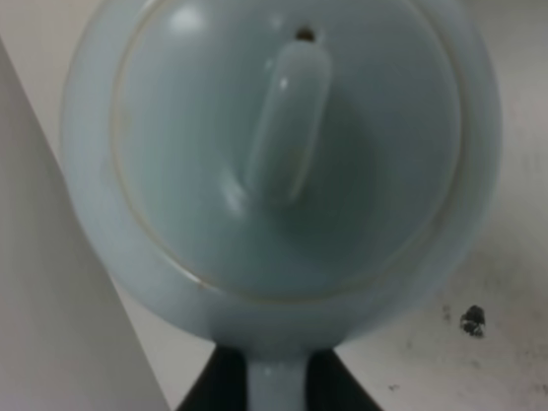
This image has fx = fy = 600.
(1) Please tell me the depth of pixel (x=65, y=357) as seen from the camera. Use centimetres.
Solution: 36.0 cm
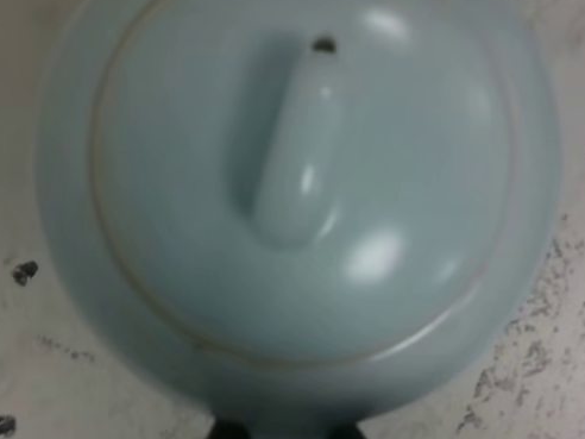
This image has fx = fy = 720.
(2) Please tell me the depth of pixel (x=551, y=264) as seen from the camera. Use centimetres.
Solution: 26.5 cm
